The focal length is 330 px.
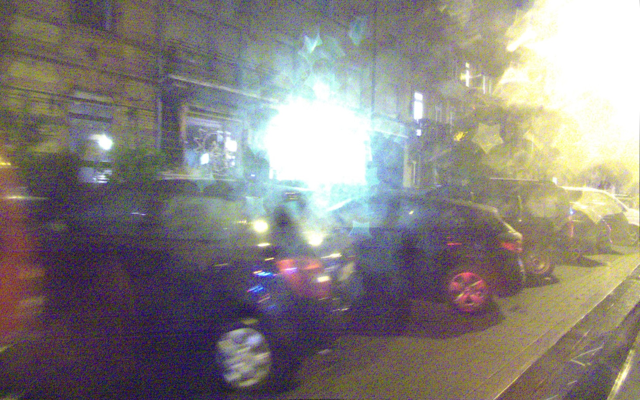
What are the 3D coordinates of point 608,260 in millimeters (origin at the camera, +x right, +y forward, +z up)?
(7168, 8115, -1514)

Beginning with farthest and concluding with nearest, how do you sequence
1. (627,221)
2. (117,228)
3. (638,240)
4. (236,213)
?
(638,240)
(627,221)
(117,228)
(236,213)

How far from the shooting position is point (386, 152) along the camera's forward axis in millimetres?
18293

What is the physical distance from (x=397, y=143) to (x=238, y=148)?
9.39 metres

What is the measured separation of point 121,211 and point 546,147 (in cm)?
4126

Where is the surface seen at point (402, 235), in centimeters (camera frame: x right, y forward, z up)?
(118, 448, -51)

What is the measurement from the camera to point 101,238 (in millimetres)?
2971

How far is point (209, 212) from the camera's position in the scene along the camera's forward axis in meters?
2.67

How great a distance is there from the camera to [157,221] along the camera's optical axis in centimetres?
274

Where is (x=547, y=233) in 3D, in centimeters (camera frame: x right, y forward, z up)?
(436, 622, -68)

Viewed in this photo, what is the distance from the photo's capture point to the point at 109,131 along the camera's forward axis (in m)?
9.86

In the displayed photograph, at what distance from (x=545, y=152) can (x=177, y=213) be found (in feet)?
134

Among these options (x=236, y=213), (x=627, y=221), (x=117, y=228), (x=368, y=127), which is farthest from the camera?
(x=368, y=127)

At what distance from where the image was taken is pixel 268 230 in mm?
3919

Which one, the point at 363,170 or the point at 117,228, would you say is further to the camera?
the point at 363,170

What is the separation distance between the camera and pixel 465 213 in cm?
443

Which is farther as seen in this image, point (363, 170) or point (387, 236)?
point (363, 170)

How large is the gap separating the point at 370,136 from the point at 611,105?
37.3 metres

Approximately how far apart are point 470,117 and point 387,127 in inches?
188

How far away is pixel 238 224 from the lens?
255 cm

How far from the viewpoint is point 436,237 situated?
4.32m

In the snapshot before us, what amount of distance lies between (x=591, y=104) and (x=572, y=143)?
1166cm

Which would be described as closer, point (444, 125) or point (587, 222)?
point (587, 222)
